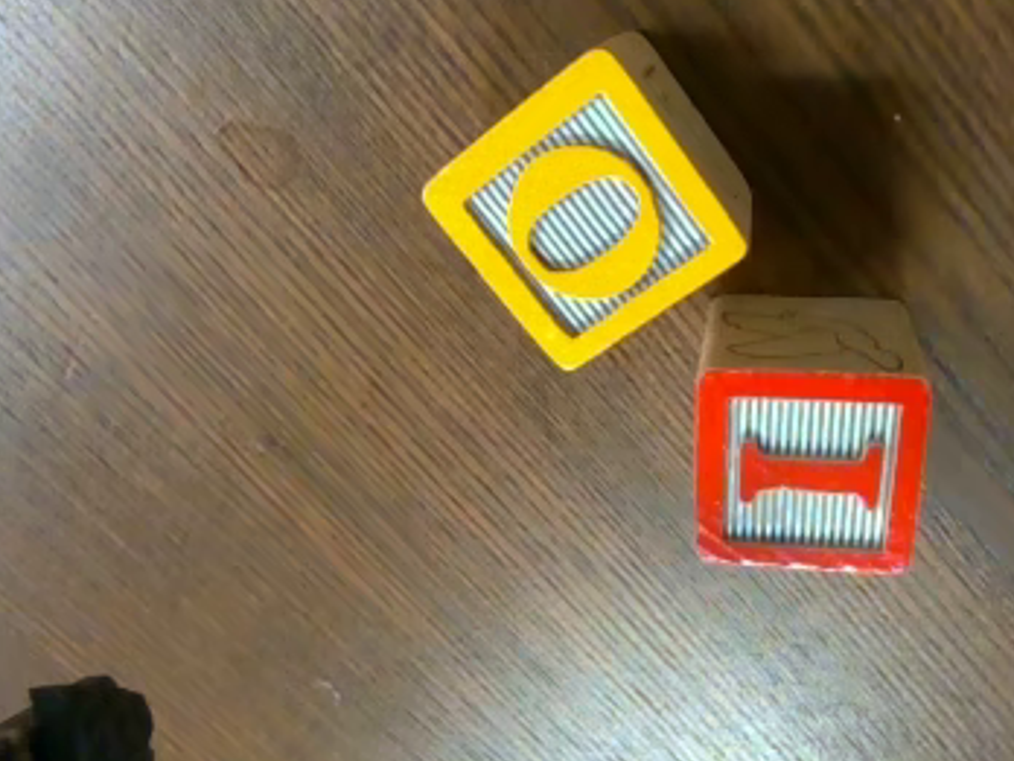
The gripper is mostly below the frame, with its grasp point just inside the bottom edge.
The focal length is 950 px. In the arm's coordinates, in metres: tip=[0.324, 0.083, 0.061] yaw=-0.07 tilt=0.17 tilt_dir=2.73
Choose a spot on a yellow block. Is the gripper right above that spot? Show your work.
Yellow block: pixel (607, 129)
Where the gripper would land: (674, 429)
Error right in the picture: about -0.007 m
Error up in the picture: about 0.054 m
Picture right, in the arm's axes = (cos(yaw), sin(yaw)) = (cos(-0.07), sin(-0.07)) = (0.998, -0.070)
Picture up, in the arm's axes = (-sin(yaw), cos(yaw)) = (0.070, 0.998)
Move = error right * picture right + error up * picture up = -0.007 * (0.998, -0.070) + 0.054 * (0.070, 0.998) = (-0.003, 0.054) m
Goal = tip + move = (0.324, 0.083) + (-0.003, 0.054) = (0.321, 0.137) m
Distance to move = sqrt((-0.003)^2 + 0.054^2) = 0.054 m
Lined up (within 0.02 m)? 0.054 >= 0.02, so no
